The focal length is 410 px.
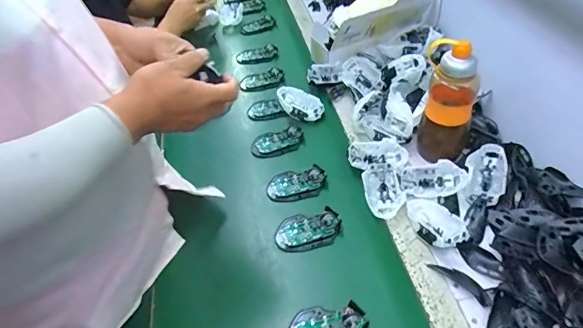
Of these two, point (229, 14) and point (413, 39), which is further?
point (229, 14)

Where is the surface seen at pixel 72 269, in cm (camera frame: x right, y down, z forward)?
(-29.1, 14.0, 54.2)

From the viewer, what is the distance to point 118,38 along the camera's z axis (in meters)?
0.599

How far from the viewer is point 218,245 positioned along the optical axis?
71.9 cm

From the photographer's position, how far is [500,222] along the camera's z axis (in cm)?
68.8

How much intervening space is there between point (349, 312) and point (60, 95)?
0.471 meters

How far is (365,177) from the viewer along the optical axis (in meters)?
0.763

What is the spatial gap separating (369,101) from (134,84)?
57.1 cm

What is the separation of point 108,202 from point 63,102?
0.426 ft

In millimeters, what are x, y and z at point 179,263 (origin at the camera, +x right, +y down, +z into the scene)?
(-193, 171, 703)

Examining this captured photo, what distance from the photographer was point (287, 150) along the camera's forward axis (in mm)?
872

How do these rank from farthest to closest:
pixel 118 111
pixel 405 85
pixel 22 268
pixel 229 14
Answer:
pixel 229 14 > pixel 405 85 > pixel 22 268 > pixel 118 111

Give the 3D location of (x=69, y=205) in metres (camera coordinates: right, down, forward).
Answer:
(-0.209, 0.039, 0.384)

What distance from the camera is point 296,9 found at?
1336 millimetres

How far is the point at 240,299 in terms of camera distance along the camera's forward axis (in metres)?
0.656

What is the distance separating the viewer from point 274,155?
0.868 meters

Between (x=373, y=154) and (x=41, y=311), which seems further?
(x=373, y=154)

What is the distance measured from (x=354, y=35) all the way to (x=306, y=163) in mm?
359

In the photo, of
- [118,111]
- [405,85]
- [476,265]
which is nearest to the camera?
[118,111]

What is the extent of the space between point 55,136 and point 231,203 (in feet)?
1.378

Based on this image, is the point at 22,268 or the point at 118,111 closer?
the point at 118,111

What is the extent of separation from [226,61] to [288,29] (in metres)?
0.244

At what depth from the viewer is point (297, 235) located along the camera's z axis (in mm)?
708
